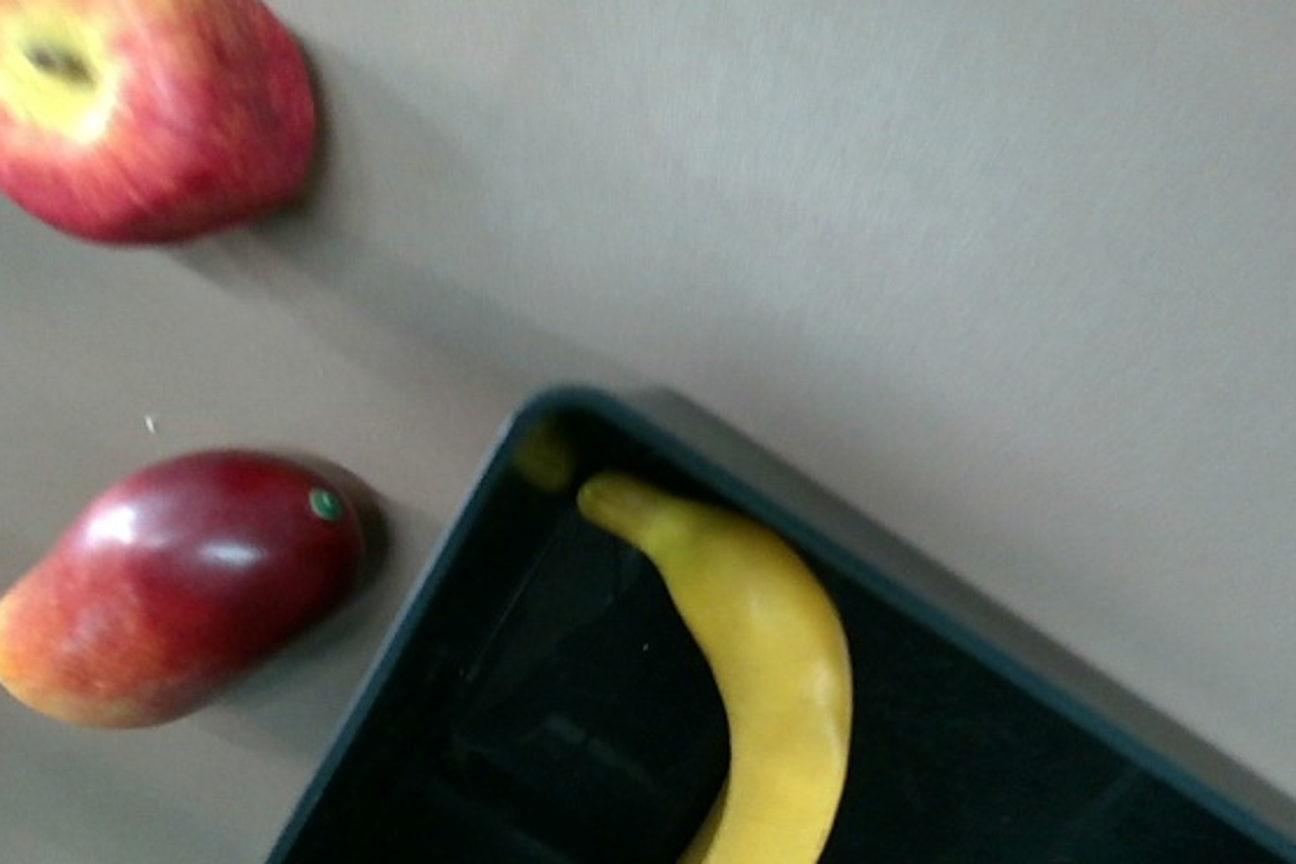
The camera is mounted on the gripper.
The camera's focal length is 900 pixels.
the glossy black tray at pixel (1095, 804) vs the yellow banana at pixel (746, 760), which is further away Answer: The glossy black tray
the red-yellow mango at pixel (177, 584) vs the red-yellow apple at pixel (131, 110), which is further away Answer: The red-yellow mango
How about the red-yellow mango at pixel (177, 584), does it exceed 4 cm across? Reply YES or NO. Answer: YES
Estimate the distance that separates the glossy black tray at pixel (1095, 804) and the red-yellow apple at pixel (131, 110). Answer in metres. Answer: Roughly 0.315 m
